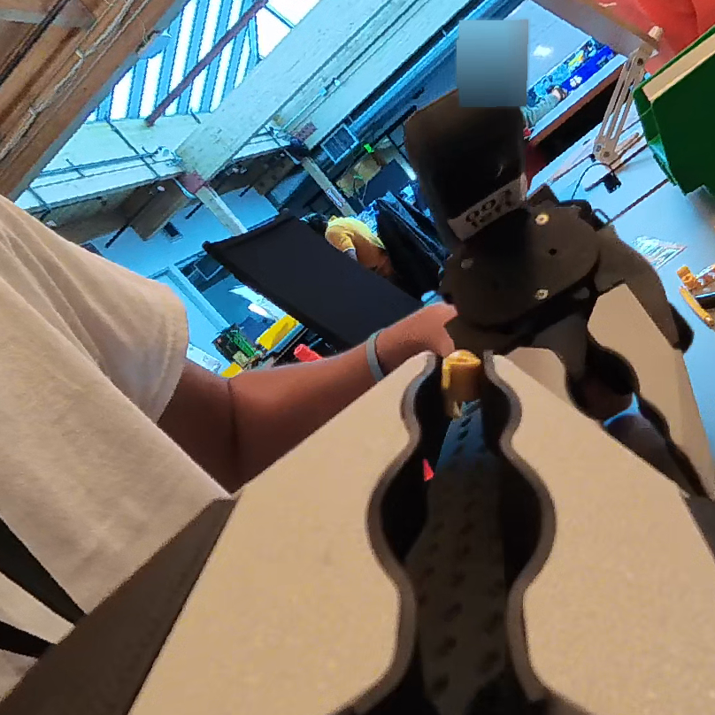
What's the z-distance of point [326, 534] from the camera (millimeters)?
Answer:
I'd say 89 millimeters.
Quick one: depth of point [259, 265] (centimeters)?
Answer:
Point [259, 265] sits about 132.4 centimeters away.
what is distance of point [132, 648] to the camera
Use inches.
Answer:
Approximately 3.0 inches.
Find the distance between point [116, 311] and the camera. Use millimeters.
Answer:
452 millimeters, roughly.
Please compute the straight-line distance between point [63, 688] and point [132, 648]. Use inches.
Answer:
Estimated: 0.3 inches.
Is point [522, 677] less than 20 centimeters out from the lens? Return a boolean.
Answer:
true
